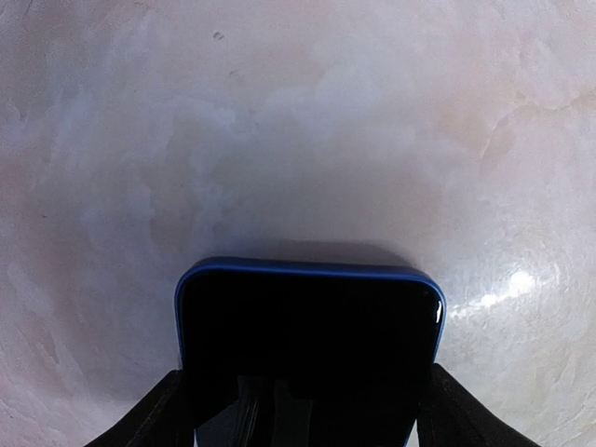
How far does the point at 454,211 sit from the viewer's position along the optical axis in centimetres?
8.4

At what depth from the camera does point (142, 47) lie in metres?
0.07

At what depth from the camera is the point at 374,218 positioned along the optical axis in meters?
0.08

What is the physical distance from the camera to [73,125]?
79mm

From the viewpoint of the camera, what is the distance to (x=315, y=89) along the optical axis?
0.08m

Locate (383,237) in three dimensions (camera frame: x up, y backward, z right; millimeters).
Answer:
(-4, -86, 22)

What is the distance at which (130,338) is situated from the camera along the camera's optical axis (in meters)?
0.09

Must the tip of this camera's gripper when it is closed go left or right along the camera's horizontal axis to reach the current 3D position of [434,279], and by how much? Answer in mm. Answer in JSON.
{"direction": "right", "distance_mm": 37}

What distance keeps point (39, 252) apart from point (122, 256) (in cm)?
3.6

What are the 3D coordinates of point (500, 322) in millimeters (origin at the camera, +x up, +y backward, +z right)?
(-32, -91, 66)

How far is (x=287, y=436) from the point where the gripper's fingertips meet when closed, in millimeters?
17

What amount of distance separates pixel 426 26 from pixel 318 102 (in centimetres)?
3.8

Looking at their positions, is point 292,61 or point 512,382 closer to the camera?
point 292,61

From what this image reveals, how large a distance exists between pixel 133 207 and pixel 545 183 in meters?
0.12

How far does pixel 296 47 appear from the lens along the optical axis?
0.248 ft

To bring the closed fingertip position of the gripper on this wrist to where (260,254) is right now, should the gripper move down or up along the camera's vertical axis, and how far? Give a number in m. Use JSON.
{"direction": "up", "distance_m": 0.043}

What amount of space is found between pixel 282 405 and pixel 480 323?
66mm

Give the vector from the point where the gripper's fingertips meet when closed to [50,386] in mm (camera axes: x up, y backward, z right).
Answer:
(-18, -6, -107)

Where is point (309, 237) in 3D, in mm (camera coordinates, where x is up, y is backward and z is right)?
(-3, -86, 3)

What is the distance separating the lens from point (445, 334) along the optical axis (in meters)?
0.09

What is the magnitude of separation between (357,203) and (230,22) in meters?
0.06

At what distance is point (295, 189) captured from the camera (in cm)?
8.3
